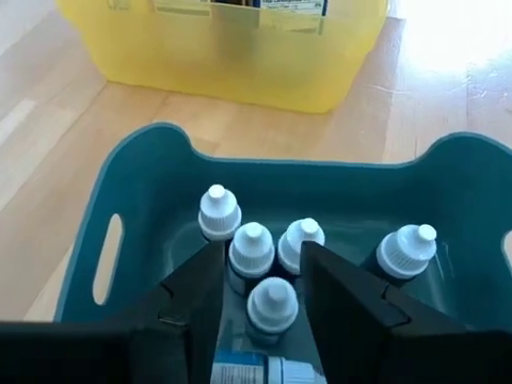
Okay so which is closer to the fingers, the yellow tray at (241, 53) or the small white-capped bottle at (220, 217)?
The small white-capped bottle
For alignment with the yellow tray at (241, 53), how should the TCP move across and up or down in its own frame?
Left 3 mm, then up 64 mm
